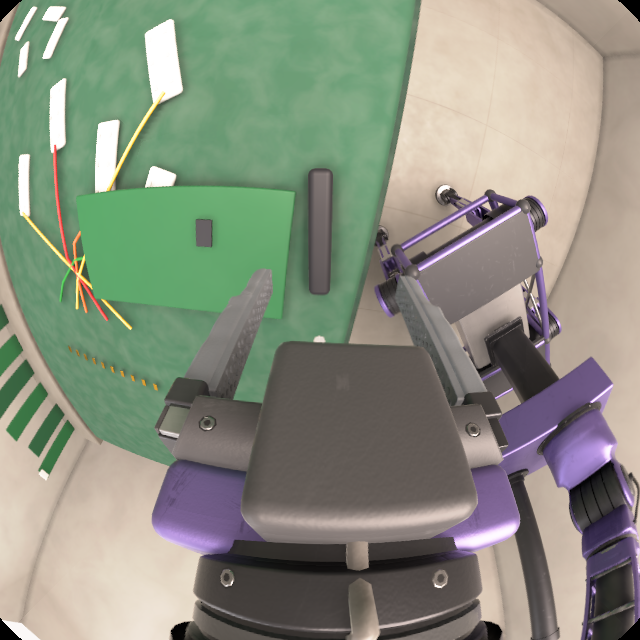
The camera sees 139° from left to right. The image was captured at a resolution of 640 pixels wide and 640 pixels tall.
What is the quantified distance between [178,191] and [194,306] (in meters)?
0.166

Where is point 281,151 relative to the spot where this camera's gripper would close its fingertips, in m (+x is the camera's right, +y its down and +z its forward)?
(-0.054, -0.169, 0.090)

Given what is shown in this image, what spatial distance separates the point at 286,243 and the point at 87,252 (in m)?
0.326

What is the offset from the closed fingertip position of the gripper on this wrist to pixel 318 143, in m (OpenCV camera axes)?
(-0.011, -0.175, 0.084)

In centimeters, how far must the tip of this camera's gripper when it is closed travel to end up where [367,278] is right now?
105.2

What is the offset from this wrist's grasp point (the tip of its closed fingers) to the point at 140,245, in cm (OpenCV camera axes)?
(-25.9, -8.0, 13.1)

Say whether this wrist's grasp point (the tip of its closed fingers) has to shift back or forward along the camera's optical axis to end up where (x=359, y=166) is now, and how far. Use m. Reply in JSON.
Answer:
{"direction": "forward", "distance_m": 0.098}

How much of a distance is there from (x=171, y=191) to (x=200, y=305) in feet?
0.547

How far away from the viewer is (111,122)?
0.205 meters

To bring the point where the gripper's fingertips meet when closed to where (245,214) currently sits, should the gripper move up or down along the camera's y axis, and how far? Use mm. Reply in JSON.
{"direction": "up", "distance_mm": 102}

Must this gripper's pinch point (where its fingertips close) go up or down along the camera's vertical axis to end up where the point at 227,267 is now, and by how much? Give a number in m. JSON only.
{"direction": "up", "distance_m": 0.045}

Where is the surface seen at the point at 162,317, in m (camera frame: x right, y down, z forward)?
(-0.266, -0.004, 0.391)

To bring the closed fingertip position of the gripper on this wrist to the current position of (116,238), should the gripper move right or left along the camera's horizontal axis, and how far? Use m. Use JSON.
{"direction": "left", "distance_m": 0.302}

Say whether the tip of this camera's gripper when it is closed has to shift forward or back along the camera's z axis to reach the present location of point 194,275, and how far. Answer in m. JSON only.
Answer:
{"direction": "forward", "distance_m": 0.163}

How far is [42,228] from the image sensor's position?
28.7 cm

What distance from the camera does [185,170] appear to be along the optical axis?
26.5cm

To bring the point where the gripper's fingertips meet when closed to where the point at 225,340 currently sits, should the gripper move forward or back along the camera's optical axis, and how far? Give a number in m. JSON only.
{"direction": "back", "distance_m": 0.067}

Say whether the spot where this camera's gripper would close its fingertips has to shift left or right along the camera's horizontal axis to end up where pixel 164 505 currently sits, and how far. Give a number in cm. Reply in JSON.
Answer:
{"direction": "left", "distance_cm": 4.1}

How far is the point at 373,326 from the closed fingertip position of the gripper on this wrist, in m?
1.195

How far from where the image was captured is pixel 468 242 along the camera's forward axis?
46.0 centimetres
